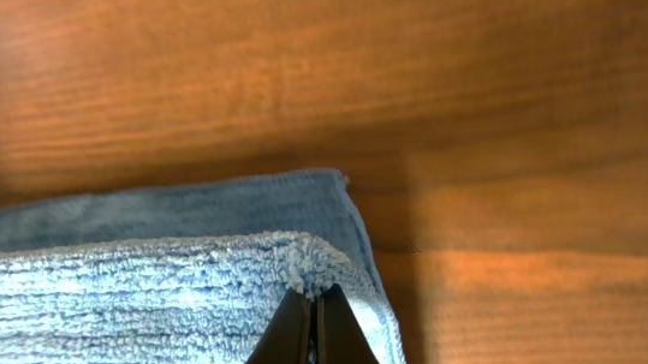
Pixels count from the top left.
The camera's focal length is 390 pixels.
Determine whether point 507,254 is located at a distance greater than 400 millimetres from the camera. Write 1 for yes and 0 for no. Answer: 0
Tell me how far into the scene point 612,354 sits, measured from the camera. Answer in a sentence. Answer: From where the picture was taken, point 612,354 is about 151 millimetres away.
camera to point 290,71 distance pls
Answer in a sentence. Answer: The camera's distance to point 290,71 comes out to 183 millimetres.
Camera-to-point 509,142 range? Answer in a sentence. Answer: The camera's distance to point 509,142 comes out to 161 millimetres.
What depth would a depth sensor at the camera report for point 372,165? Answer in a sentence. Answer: Point 372,165 has a depth from the camera of 173 millimetres.
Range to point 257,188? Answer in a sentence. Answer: Point 257,188 is at a depth of 185 millimetres.
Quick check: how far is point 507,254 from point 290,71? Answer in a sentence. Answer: In the real scene, point 507,254 and point 290,71 are separated by 124 millimetres, point to point.
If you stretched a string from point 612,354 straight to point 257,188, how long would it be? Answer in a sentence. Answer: distance from point 612,354 to point 257,188 is roughly 157 millimetres
